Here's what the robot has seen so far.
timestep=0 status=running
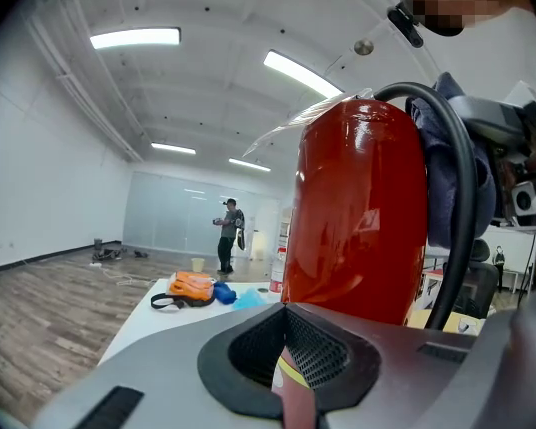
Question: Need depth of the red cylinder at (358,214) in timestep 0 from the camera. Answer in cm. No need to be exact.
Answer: 10 centimeters

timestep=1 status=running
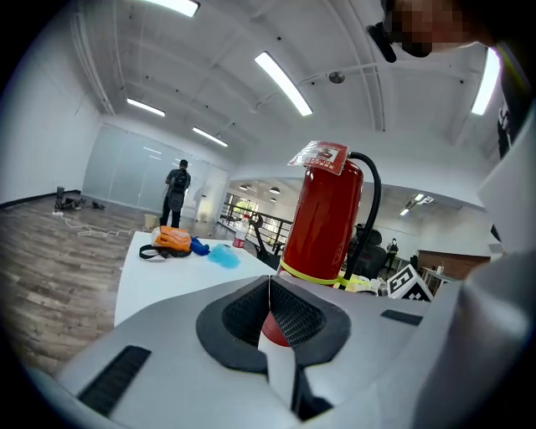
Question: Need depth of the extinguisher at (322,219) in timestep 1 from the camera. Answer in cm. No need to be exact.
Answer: 22 centimeters

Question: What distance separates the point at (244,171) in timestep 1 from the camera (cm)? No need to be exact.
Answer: 495 centimeters

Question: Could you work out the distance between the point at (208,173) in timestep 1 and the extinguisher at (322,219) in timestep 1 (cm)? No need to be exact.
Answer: 530 centimeters

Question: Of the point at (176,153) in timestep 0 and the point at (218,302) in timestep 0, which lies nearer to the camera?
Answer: The point at (218,302) in timestep 0

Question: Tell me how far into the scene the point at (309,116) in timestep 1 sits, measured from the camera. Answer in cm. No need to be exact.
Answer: 271 centimeters

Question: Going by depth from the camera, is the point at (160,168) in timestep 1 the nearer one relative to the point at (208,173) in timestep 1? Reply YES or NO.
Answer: YES

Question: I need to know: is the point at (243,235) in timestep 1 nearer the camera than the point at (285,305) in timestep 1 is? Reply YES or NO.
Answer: NO

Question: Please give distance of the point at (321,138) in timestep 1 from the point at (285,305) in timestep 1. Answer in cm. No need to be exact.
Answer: 379 centimeters

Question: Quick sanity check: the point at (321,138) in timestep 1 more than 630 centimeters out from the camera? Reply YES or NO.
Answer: NO

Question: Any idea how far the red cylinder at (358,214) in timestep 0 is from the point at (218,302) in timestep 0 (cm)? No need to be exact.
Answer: 58 centimeters

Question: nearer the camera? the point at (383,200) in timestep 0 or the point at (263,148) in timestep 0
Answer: The point at (383,200) in timestep 0

